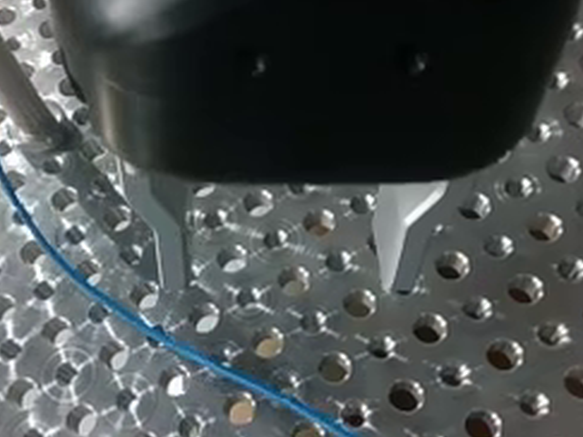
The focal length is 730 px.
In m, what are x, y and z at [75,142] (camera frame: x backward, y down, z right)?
(-0.240, -0.025, -0.072)

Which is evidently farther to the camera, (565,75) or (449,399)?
(565,75)

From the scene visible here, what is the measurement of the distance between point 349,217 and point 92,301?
0.081 meters

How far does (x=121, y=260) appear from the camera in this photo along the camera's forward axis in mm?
220

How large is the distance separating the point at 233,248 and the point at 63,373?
62 millimetres

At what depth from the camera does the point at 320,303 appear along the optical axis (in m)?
0.209

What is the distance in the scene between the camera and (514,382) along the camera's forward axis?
0.642 feet

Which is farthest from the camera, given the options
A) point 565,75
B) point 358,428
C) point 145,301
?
point 565,75

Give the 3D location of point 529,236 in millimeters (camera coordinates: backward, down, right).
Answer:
(-214, 5, 67)

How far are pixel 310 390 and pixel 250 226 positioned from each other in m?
0.053

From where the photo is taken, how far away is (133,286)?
0.216 m

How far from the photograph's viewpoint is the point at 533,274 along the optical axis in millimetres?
208

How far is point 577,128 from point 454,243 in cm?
5.3

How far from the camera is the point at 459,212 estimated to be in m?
0.218

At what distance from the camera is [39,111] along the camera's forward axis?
0.229 metres

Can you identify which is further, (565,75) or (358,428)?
(565,75)

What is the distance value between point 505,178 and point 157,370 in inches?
4.57

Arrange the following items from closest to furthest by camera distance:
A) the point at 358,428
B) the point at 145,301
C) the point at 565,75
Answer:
the point at 358,428 → the point at 145,301 → the point at 565,75

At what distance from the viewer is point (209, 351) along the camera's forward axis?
20.5cm

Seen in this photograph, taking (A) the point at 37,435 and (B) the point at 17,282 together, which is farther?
(B) the point at 17,282

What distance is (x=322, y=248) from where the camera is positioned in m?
0.216

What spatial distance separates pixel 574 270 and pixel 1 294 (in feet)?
0.551

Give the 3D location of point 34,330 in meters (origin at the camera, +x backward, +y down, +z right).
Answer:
(-0.212, 0.033, -0.077)
